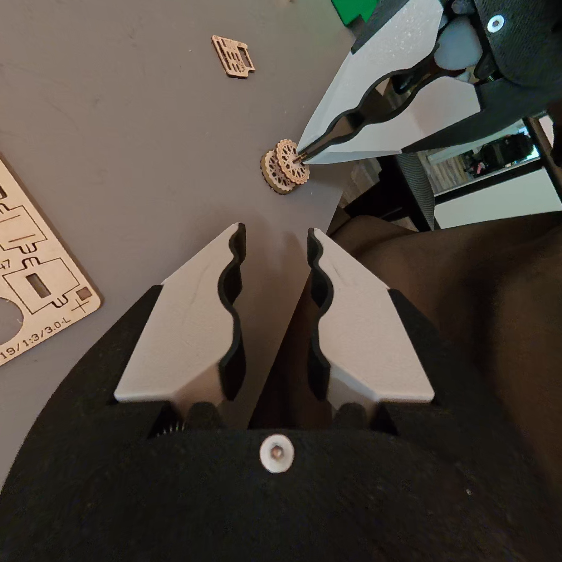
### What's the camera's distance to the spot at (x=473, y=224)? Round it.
That's 28 centimeters.

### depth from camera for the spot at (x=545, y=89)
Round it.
About 13 centimeters.

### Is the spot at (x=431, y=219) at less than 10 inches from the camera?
no

